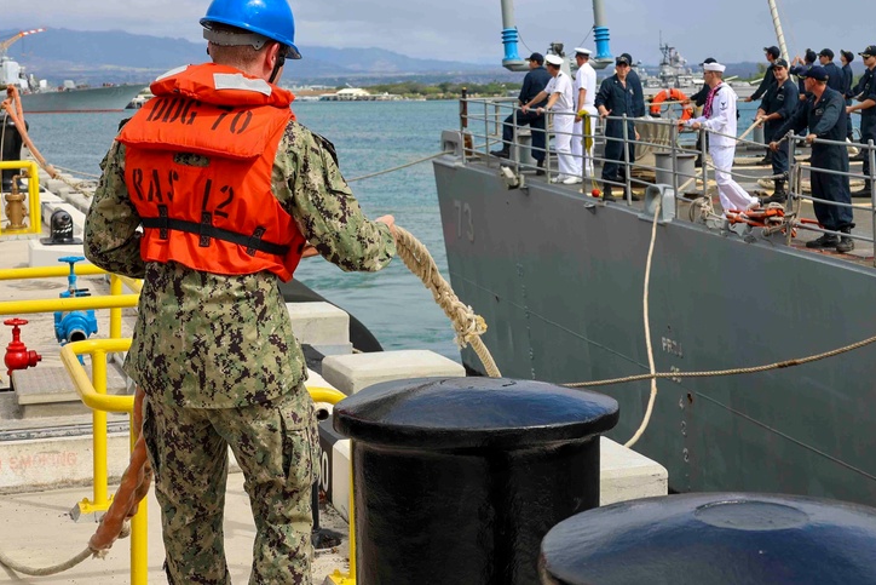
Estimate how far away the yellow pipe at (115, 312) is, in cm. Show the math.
Opposite edges: (116, 275), (115, 338)
Real size ≈ 31.9 cm
Size in pixels = √((116 − 115)² + (338 − 275)²) = 63 px
Focal length ≈ 1340 px
Distance = focal length × real size / size in pixels = 1340 × 31.9 / 63 = 678.5 cm
